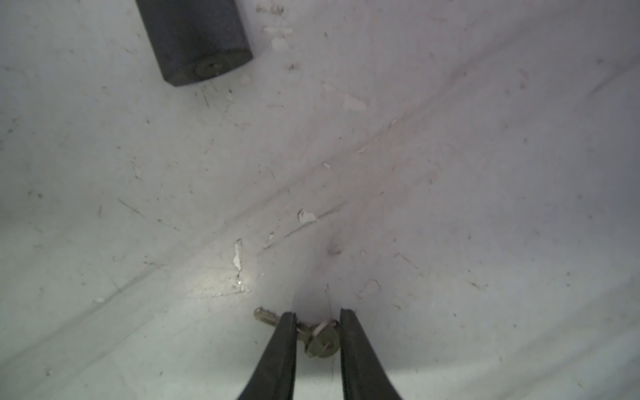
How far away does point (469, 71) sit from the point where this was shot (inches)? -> 3 inches from the camera.
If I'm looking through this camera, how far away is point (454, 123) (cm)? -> The depth is 9 centimeters.
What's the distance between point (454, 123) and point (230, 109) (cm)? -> Just about 9 centimeters.
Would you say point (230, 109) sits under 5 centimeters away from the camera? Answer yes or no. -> no
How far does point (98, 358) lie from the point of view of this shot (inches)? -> Approximately 4 inches.
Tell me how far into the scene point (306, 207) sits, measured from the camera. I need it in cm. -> I'd say 9 centimeters.
